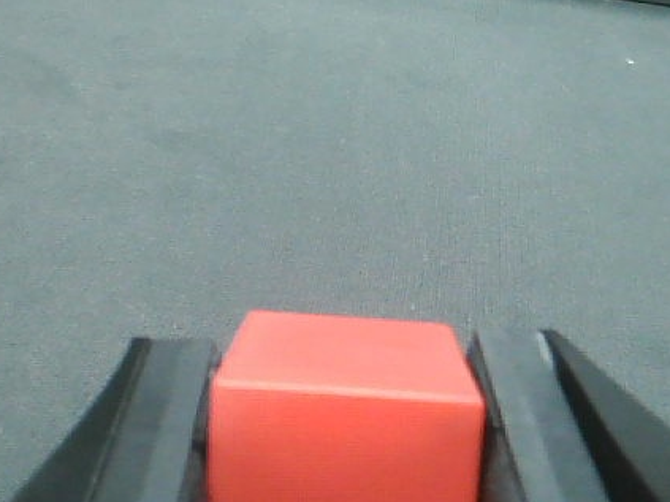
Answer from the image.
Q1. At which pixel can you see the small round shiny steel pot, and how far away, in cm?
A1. Not in the image

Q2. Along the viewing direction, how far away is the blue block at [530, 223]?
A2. Not in view

